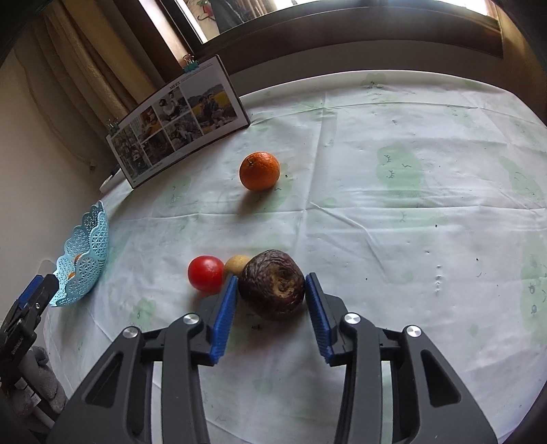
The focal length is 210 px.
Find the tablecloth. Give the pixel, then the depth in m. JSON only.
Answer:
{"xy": [410, 222], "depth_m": 0.123}

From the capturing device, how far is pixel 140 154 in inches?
13.58

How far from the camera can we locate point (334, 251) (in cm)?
13.5

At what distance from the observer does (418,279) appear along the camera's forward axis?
100mm

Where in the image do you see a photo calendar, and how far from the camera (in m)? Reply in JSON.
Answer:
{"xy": [178, 126], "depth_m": 0.319}

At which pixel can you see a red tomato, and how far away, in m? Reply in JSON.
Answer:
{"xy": [206, 273], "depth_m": 0.141}

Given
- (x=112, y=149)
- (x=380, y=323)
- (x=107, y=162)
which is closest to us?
(x=380, y=323)

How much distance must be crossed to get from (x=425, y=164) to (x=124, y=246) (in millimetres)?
383

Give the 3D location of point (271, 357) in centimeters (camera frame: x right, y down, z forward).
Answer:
(0.0, 7.9, 10.8)

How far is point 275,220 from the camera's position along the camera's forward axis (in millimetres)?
173

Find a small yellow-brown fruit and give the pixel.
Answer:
(238, 264)

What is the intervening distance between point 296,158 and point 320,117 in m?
0.092

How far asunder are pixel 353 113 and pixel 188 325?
27.8 centimetres

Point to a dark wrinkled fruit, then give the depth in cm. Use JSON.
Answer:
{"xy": [272, 285], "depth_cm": 10.9}

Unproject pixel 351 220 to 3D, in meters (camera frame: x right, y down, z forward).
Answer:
(0.058, -0.003, 0.144)

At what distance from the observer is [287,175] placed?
0.201m

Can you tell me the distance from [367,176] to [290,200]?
7.0 centimetres

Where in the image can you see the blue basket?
(85, 260)

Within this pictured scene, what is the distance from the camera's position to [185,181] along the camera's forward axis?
0.937 feet

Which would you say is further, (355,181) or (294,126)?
(294,126)

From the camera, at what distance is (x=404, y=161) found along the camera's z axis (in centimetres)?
15.5

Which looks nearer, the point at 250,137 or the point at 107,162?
the point at 250,137

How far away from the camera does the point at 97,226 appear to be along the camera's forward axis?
22.3 cm
